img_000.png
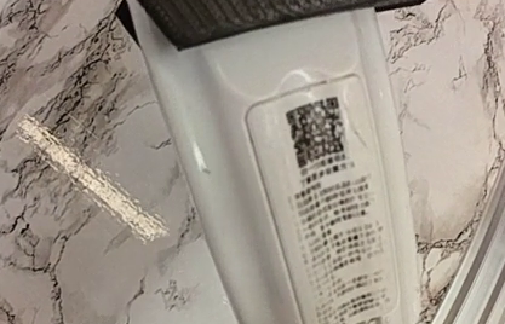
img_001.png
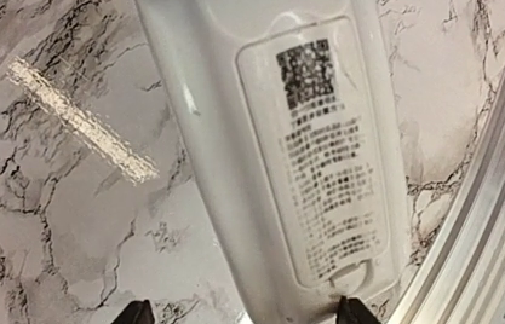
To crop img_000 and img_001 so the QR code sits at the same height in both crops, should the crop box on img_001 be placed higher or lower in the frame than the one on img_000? Higher
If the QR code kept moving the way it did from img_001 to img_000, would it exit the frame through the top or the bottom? The bottom
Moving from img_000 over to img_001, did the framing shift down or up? Down
